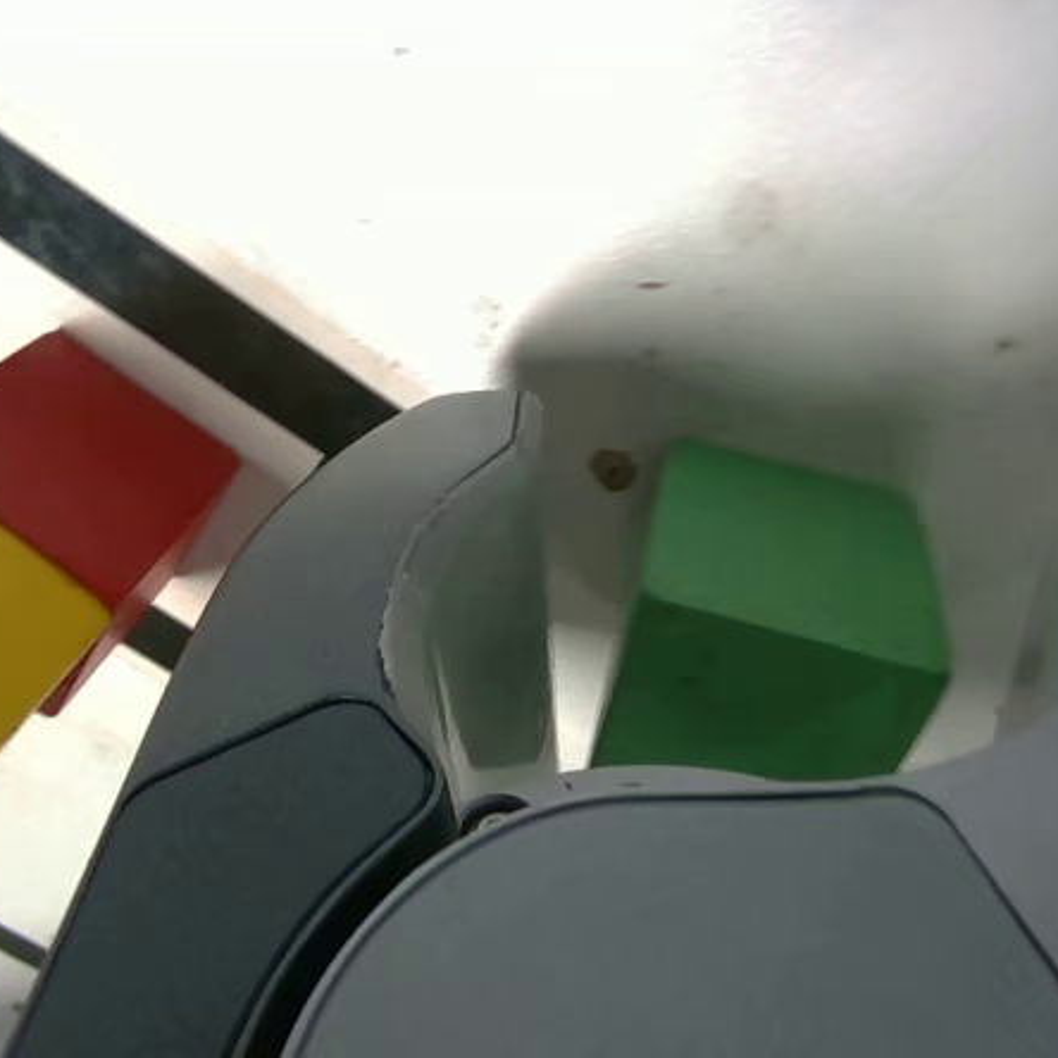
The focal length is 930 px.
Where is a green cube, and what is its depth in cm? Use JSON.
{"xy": [787, 654], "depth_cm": 11.5}
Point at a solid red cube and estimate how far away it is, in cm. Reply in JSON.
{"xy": [63, 449], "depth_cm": 14.8}
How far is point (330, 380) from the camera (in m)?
0.156
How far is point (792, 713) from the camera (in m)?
0.119
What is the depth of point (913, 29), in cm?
11.0
